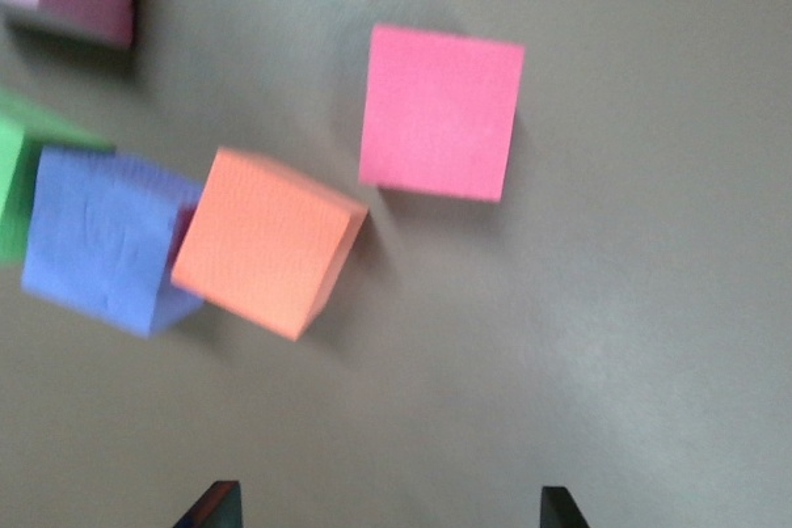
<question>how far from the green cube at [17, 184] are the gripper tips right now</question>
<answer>20.5 cm</answer>
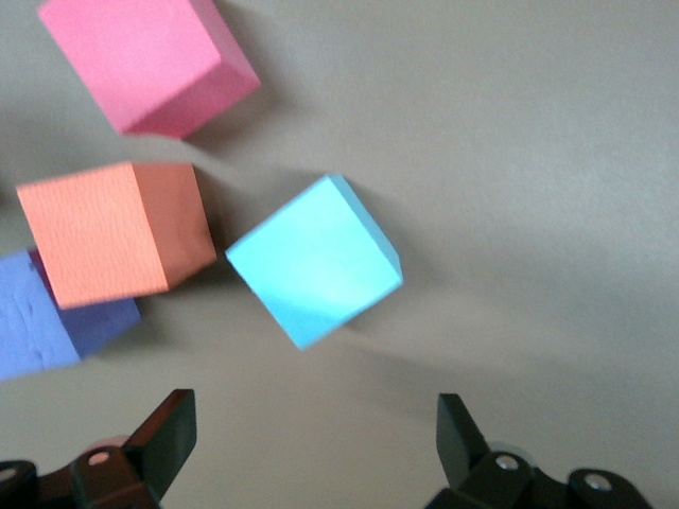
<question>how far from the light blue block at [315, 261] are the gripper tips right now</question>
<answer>6.6 cm</answer>
